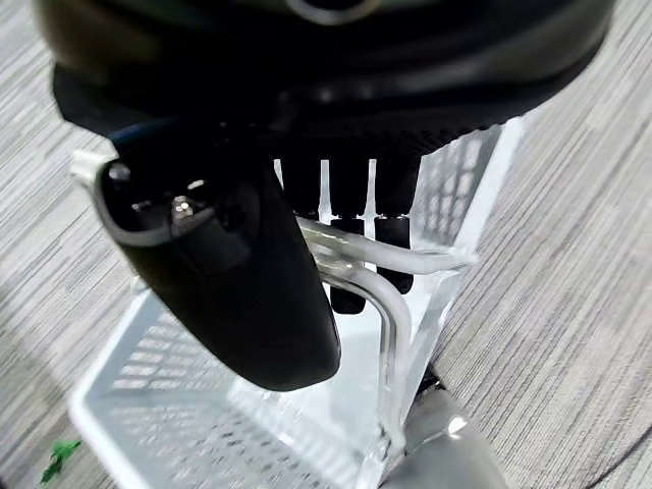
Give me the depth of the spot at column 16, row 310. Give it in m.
0.873
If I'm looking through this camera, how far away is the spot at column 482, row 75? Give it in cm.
5.0
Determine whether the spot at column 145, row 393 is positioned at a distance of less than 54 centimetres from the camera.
Yes
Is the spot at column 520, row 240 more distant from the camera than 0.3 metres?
Yes
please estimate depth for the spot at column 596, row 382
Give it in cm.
52.8
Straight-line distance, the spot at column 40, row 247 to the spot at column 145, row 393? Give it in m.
0.956
